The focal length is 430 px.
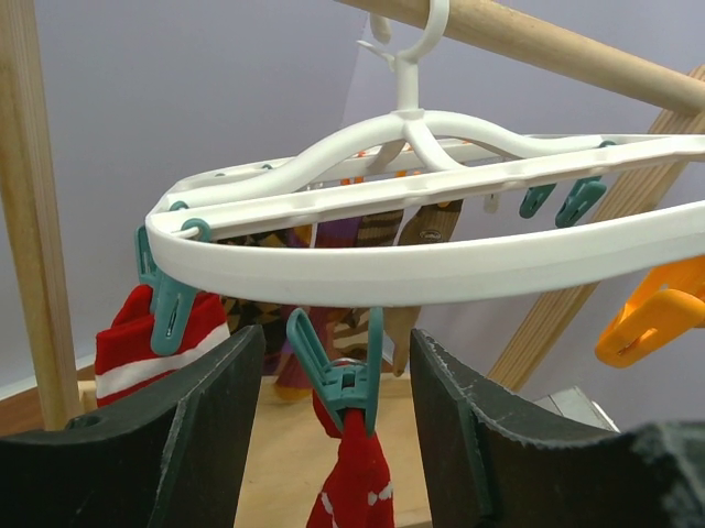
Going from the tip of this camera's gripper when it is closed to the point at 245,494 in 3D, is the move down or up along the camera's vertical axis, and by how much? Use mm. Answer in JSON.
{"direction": "down", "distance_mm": 257}

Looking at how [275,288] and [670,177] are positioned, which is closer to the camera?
[275,288]

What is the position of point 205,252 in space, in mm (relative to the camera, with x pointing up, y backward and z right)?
(5, -143, -51)

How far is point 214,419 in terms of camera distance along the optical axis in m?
0.095

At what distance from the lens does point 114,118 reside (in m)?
0.518

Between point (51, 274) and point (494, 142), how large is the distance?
1.059 feet

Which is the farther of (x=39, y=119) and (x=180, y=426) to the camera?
(x=39, y=119)

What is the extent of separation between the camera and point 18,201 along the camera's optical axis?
254 millimetres

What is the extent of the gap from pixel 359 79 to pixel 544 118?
343 millimetres

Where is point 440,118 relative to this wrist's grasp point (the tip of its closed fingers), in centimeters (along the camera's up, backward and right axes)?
(12.3, -13.4, 6.1)

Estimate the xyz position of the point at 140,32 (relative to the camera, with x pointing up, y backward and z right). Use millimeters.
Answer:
(275, -496, -257)

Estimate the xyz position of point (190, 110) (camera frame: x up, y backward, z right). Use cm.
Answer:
(21.6, -58.6, -23.3)

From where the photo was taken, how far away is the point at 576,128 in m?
0.563

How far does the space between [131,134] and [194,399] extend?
0.561m

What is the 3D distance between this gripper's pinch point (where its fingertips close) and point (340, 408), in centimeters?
3.2

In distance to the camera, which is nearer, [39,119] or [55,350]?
[39,119]

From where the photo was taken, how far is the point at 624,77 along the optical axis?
1.072ft

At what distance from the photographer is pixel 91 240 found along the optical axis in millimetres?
572

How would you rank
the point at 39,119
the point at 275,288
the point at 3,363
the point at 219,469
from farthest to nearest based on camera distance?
the point at 3,363 > the point at 39,119 > the point at 275,288 > the point at 219,469

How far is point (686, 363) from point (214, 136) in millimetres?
720

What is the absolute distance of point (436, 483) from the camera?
10.1 centimetres

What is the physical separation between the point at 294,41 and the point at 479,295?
0.653m

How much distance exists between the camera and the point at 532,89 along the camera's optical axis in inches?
23.10

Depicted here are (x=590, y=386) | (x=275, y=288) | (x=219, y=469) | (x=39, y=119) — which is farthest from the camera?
(x=590, y=386)

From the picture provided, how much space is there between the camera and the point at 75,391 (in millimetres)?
395

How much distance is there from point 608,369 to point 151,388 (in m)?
0.673

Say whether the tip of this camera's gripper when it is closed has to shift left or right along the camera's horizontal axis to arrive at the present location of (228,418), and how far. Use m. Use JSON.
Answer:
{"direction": "left", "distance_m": 0.024}
